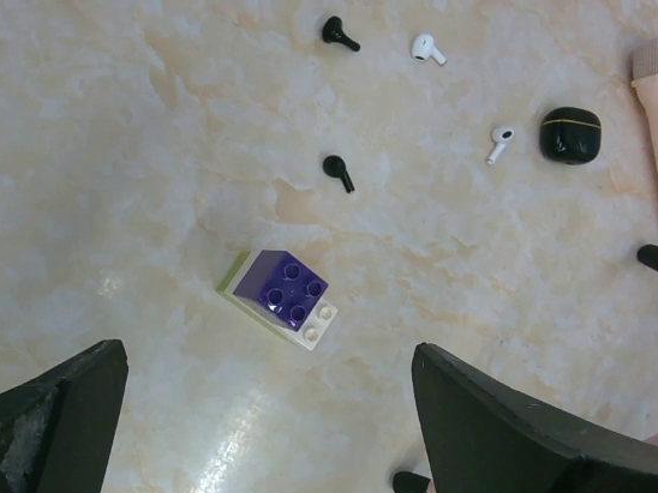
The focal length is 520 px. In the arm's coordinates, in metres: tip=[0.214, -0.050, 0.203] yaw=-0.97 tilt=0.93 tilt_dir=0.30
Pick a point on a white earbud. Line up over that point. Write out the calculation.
White earbud: at (423, 47)
Spot straight below the gripper: (154, 318)
Offset right in the picture ≈ 0.193 m
Offset up in the picture ≈ 0.197 m
Picture right, in the arm's axes = (cos(yaw), sin(yaw)) = (cos(-0.97), sin(-0.97)) = (0.565, -0.825)
Picture up, in the arm's axes = (-sin(yaw), cos(yaw)) = (0.825, 0.565)
Move = offset right * picture right + offset up * picture up = 0.193 * (0.565, -0.825) + 0.197 * (0.825, 0.565) = (0.272, -0.048) m
Goal = tip + move = (0.214, -0.050) + (0.272, -0.048) = (0.486, -0.098) m
Distance to move = sqrt(0.272^2 + (-0.048)^2) = 0.276 m
Lined up before moving (within 0.02 m)? 0.276 >= 0.02, so no
